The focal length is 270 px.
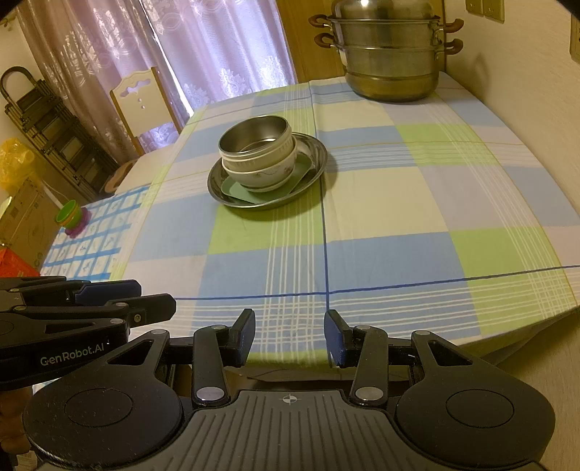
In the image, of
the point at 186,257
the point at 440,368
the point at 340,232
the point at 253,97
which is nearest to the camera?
the point at 440,368

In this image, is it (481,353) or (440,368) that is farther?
(481,353)

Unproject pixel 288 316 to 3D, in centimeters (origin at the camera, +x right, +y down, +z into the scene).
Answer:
(-0.1, 7.7, 31.7)

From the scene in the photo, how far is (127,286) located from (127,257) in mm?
317

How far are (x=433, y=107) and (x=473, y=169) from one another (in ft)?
0.812

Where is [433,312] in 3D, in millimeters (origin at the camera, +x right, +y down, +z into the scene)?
(164, 70, 272)

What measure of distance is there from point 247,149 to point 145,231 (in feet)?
0.831

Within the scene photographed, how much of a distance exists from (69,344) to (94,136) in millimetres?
2522

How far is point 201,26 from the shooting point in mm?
1149

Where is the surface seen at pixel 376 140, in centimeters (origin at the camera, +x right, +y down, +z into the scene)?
(17.2, -21.9, 48.3)

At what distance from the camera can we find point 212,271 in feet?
1.260

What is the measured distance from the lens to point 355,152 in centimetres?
47.3

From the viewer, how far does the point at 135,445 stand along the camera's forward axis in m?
0.036

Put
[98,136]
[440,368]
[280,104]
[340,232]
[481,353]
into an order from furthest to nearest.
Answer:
1. [98,136]
2. [280,104]
3. [340,232]
4. [481,353]
5. [440,368]

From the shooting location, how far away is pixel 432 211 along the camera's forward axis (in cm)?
35.5

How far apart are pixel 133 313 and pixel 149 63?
1.889 m

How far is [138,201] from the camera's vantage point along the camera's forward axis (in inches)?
42.57

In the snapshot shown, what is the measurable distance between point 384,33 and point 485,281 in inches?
21.04

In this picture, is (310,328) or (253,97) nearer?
(310,328)

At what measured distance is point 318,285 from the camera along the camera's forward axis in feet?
1.093

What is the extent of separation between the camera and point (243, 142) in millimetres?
438

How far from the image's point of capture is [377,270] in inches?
12.76

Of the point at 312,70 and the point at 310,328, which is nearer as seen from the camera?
the point at 310,328
